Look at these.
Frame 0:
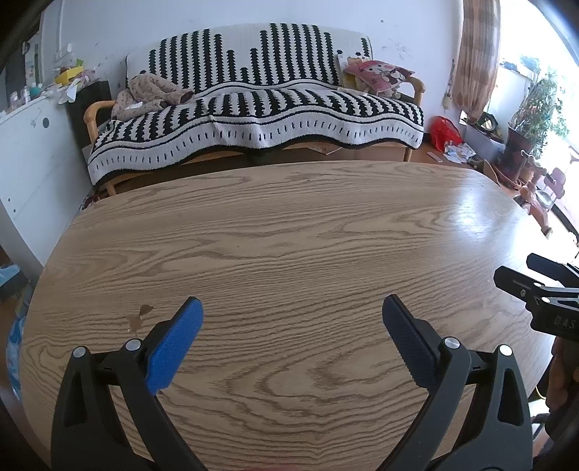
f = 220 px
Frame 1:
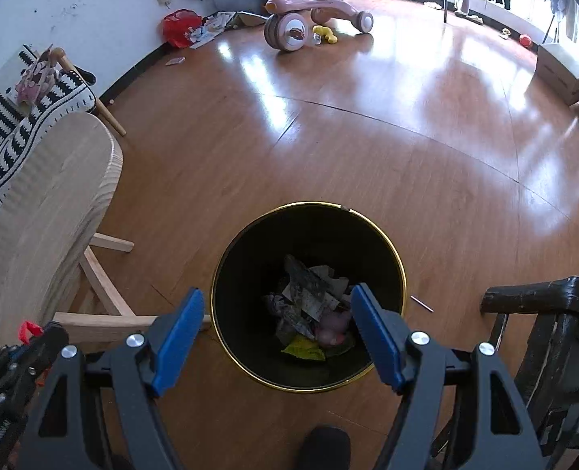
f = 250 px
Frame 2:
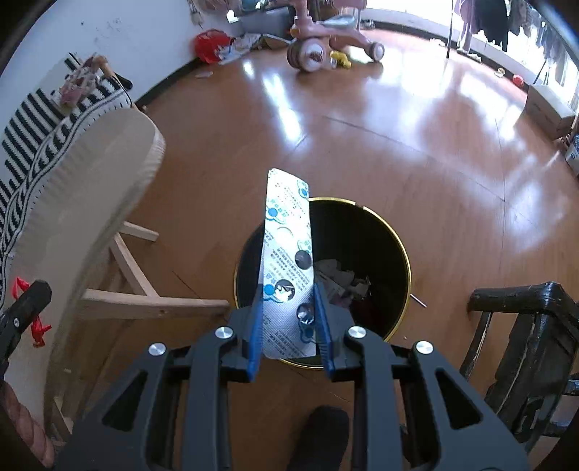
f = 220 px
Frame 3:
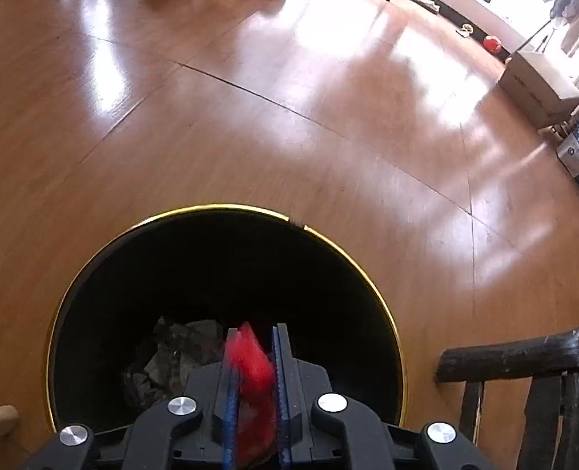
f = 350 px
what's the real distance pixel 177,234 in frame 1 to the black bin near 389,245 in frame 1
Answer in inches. 23.0 inches
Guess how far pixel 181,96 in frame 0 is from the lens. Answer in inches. 30.8 inches
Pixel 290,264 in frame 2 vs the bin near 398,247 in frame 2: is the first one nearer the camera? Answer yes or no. yes
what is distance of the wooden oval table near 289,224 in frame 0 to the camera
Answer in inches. 11.8 inches
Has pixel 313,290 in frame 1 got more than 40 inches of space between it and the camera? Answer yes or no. no
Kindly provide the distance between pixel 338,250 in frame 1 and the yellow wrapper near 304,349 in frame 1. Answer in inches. 7.3 inches
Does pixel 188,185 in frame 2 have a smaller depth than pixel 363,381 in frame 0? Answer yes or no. no
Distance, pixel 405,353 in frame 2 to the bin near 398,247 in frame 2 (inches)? 9.4 inches
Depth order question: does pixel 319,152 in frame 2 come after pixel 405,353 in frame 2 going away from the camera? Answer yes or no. yes
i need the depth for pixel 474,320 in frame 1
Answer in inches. 16.8 inches
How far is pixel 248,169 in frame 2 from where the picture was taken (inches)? 29.0 inches
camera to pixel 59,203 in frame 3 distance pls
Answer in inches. 18.2 inches
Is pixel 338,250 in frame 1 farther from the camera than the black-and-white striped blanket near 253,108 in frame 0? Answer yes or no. no
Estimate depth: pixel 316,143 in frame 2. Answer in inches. 29.1 inches
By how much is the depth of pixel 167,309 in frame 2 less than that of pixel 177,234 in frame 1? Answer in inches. 12.3 inches
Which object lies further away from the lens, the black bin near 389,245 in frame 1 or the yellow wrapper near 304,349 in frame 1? the yellow wrapper
